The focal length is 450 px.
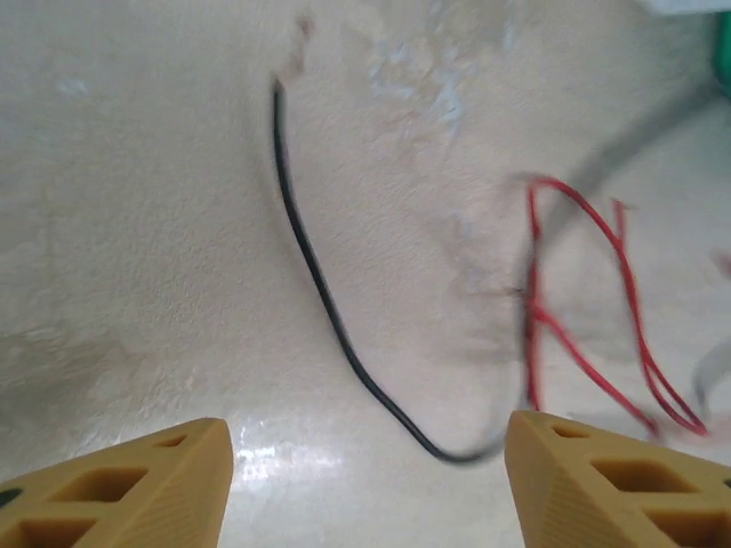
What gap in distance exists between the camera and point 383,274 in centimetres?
15.1

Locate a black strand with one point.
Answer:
(332, 309)

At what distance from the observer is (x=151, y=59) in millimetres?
109

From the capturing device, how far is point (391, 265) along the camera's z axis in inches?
6.01

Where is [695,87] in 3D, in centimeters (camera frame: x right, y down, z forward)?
(19.7, -10.8, 26.0)

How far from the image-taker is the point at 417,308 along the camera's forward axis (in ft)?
0.526

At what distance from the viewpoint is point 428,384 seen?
0.166m

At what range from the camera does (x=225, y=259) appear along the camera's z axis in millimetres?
123

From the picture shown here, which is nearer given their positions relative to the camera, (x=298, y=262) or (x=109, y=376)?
(x=109, y=376)

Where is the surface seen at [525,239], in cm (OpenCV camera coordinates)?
(7.0, -1.4, 18.9)

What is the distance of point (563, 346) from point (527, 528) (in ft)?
0.462

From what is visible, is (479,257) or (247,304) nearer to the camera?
(247,304)

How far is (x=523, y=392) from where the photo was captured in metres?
0.196

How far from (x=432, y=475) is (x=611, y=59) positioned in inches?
8.19

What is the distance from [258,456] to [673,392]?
269 mm

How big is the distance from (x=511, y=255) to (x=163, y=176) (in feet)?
0.443

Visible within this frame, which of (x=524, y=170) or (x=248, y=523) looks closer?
(x=248, y=523)

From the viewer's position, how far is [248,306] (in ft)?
0.417
